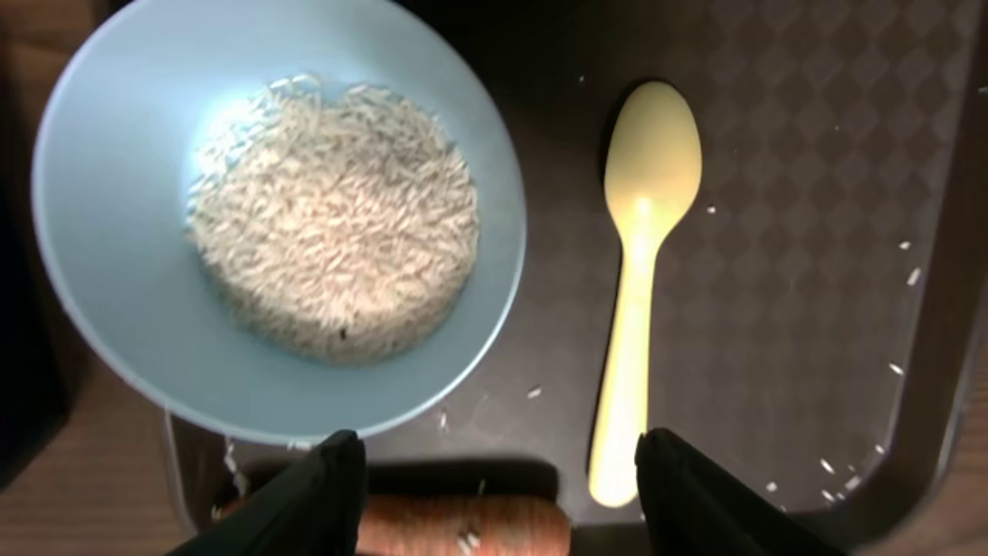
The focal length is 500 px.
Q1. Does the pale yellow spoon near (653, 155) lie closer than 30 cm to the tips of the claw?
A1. yes

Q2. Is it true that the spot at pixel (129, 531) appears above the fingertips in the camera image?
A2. no

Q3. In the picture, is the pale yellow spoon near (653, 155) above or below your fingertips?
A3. above

